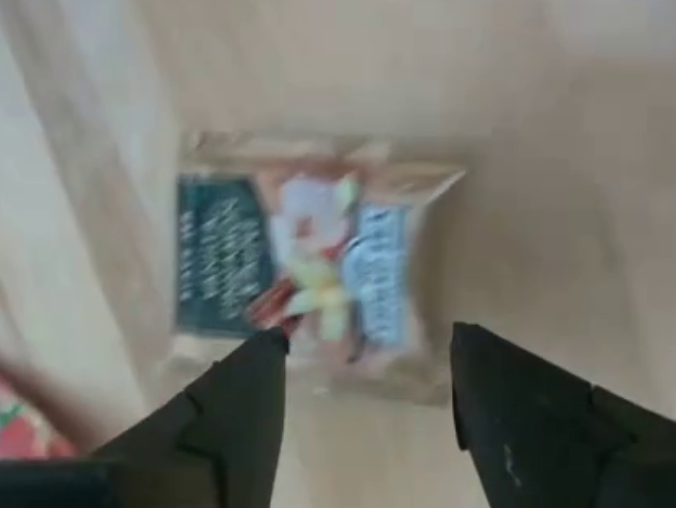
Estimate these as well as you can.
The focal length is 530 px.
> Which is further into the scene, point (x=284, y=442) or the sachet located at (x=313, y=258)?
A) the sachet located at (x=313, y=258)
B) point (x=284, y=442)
B
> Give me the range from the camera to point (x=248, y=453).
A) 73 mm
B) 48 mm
A
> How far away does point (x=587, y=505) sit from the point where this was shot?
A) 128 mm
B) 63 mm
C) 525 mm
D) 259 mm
B
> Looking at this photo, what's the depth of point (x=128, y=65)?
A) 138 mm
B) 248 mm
A
